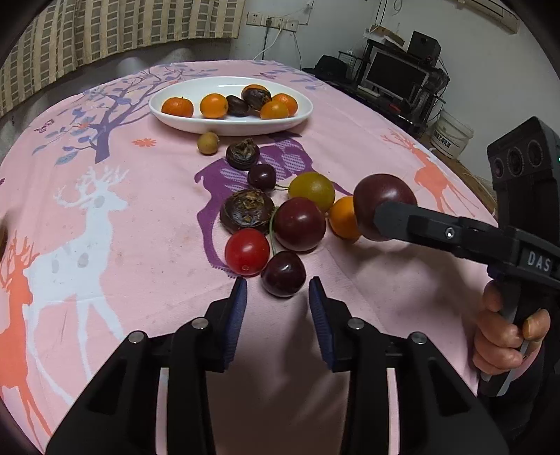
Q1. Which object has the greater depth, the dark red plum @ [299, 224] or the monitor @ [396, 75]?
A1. monitor

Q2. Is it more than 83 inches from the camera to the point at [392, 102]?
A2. no

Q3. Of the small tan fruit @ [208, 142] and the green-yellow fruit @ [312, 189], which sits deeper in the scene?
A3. small tan fruit

